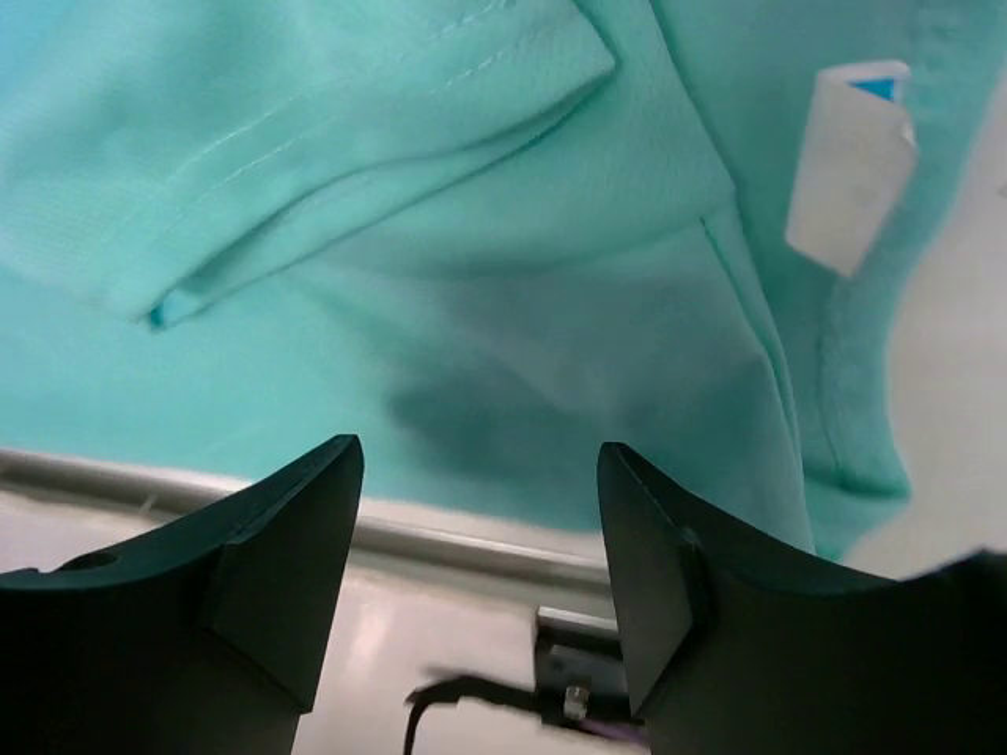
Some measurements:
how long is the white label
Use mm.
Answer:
35 millimeters.
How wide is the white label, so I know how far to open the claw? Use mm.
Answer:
18 millimeters.
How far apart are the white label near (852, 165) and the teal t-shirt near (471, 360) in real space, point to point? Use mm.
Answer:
95 millimeters.
